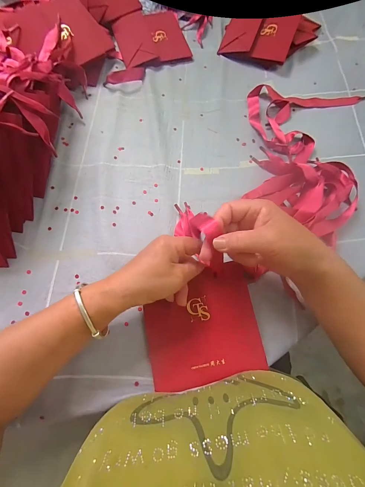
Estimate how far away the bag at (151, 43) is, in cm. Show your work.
Endpoints: (115, 40), (186, 40)
Actual size ≈ 15.0 cm
Apparent size = 186 − 115 = 71 px
Focal length ≈ 230 px
Depth = focal length × actual size ÷ apparent size = 230 × 15.0 ÷ 71 = 48.6 cm
